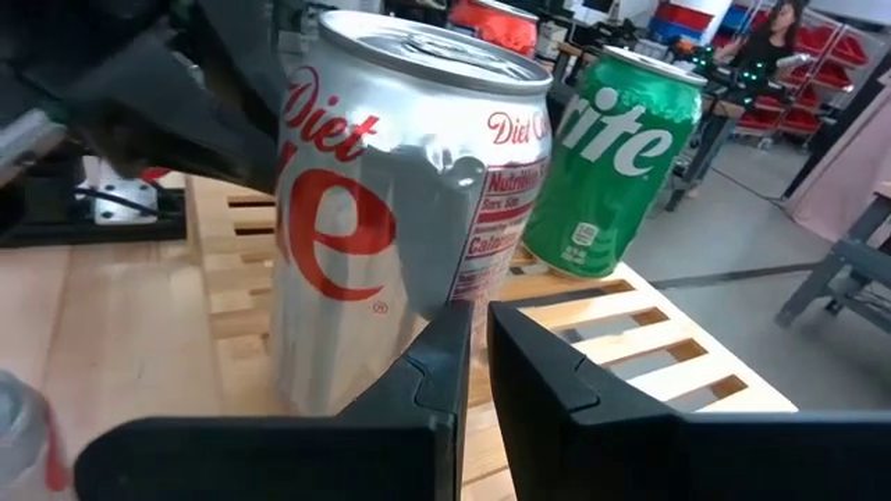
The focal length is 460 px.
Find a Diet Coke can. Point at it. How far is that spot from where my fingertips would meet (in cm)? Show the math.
Where the fingertips would meet: at (488, 324), depth ≈ 10.9 cm
Diet Coke can: at (415, 127), depth ≈ 9.6 cm
Ahead = object depth - fingertip depth = 9.6 - 10.9 = -1.3 cm
Right of the fingertips ≈ -1.7 cm
Down from the fingertips ≈ -4.4 cm
Straight-line distance = √(ahead² + right² + down²) = √((-1.3)² + (-1.7)² + (-4.4)²) = 4.9 cm
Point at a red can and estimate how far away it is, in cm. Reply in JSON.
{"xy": [511, 36], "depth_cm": 29.2}
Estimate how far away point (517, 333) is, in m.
0.09
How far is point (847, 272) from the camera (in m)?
2.36
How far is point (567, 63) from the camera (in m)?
3.70
